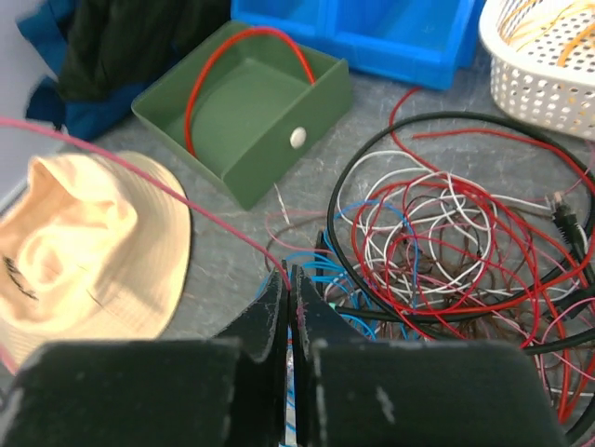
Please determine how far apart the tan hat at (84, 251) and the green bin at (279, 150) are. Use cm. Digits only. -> 21.1
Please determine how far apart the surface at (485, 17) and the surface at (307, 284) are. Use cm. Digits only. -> 34.0
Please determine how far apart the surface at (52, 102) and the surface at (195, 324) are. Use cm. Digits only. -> 38.4
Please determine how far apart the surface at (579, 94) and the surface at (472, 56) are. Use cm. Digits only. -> 14.4
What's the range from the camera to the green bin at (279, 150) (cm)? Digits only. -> 37.6
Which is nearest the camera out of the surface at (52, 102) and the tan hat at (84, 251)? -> tan hat at (84, 251)
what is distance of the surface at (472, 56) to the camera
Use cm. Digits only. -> 40.2
